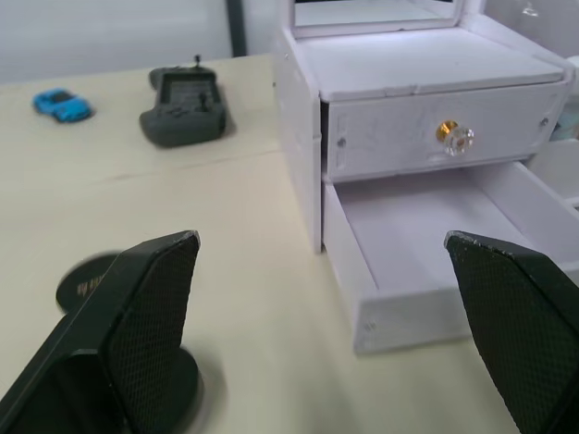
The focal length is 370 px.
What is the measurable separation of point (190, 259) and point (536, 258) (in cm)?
7.8

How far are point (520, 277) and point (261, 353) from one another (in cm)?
17.4

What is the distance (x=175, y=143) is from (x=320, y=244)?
0.23 metres

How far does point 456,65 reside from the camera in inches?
9.24

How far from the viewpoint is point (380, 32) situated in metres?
0.30

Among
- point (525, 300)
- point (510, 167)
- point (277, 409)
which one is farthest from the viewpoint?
point (510, 167)

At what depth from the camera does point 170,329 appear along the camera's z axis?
78 mm

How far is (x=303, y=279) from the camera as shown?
10.18 inches

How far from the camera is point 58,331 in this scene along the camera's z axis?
5.9cm

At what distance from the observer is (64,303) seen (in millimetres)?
235

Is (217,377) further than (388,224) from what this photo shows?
No

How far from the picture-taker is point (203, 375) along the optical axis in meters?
0.21

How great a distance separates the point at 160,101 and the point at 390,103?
327 millimetres

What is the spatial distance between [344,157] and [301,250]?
89mm

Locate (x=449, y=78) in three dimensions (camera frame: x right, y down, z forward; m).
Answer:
(0.094, -0.082, 0.213)

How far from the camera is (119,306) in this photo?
61 millimetres

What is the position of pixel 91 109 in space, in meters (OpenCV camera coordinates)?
(-0.277, -0.150, 0.506)

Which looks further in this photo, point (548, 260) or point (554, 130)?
point (554, 130)

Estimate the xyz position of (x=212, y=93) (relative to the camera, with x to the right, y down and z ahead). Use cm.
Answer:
(-9.8, -15.8, 46.3)

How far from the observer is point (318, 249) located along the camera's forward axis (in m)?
0.27

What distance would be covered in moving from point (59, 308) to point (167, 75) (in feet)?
1.20

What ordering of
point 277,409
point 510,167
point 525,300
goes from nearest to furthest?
1. point 525,300
2. point 277,409
3. point 510,167

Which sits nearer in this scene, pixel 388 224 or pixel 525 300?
pixel 525 300
